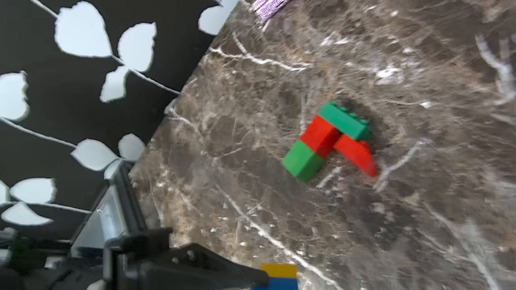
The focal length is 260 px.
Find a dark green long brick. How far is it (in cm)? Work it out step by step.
Pixel: (343, 121)
Edges: (320, 108), (368, 134)
Span in the image = √((368 - 320)² + (134 - 108)²) = 55 px
True span ≈ 6.7 cm
Distance from the camera = focal length · true span / span in the image = 260 · 6.7 / 55 = 31.7 cm
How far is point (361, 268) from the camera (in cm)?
29.1
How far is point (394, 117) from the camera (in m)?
0.315
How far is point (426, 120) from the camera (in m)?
0.293
